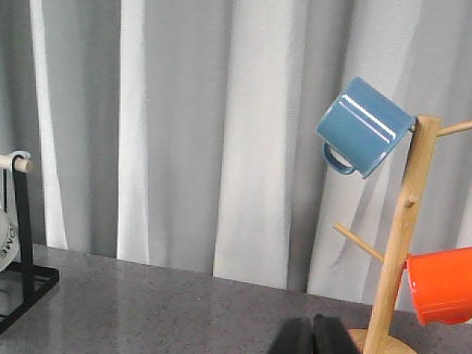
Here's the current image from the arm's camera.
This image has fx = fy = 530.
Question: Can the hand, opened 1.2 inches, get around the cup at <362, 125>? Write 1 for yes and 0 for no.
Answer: 0

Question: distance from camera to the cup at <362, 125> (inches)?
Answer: 18.5 inches.

